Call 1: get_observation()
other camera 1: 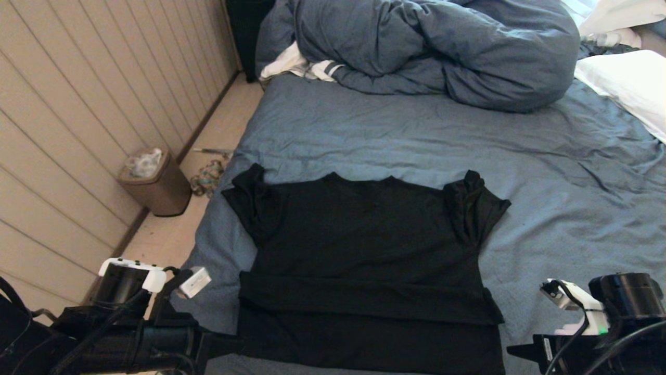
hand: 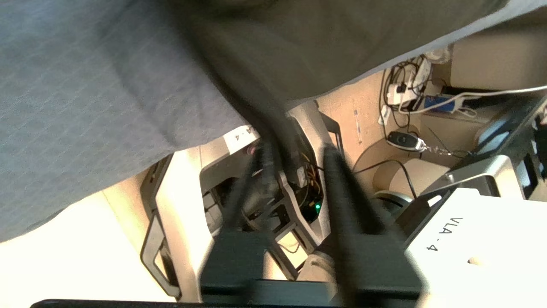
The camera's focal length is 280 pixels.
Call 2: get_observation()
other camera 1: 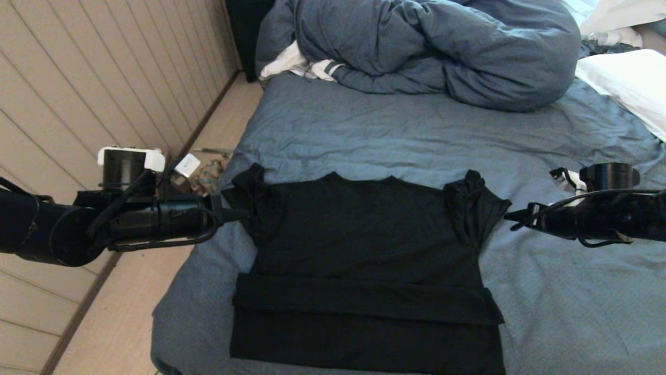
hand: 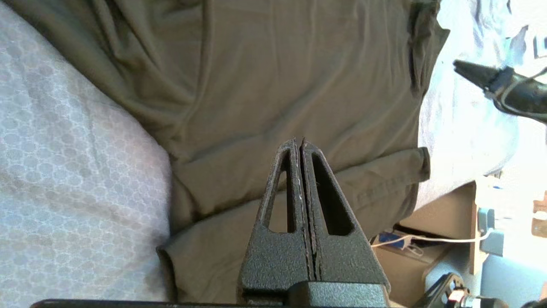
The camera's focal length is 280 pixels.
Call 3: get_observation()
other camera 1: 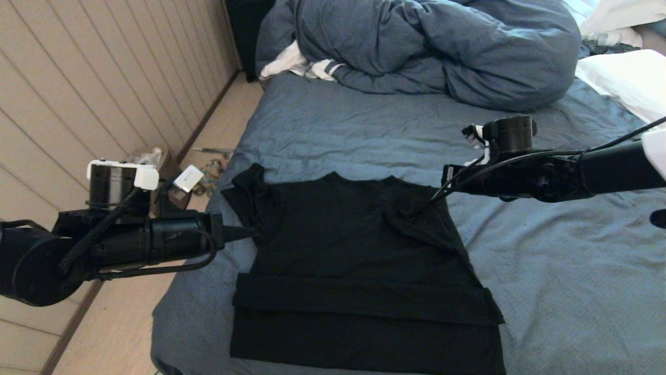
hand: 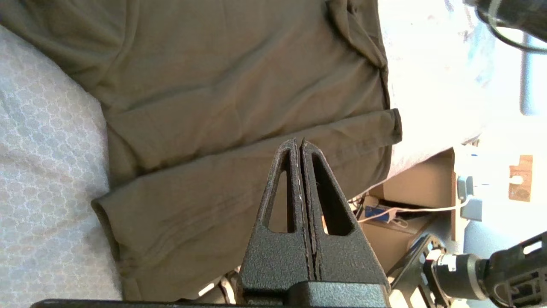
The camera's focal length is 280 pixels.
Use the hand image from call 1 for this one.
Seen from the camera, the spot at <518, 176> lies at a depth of 39.3cm.
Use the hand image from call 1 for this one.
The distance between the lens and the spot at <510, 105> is 117.0cm.
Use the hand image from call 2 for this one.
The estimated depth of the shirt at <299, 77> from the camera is 31.5cm.
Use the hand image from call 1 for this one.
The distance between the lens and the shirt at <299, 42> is 18.9cm.
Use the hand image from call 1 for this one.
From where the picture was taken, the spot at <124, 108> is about 14.5cm away.
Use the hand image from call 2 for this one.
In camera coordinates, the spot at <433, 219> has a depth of 130.1cm.
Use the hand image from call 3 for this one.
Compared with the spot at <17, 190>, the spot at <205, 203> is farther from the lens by 8.9cm.
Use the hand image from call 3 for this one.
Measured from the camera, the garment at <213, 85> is 26.6cm away.
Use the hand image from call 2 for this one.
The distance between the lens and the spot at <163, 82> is 19.9cm.
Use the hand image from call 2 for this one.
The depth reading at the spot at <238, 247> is 26.5cm.
